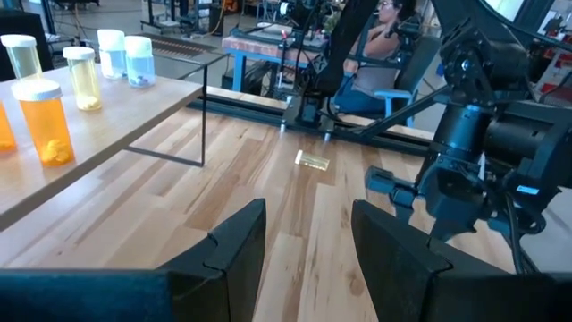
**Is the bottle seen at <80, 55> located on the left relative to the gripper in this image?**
Yes

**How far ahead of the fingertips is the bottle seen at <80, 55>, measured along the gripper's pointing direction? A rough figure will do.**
~22 centimetres

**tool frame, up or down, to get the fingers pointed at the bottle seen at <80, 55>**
Up

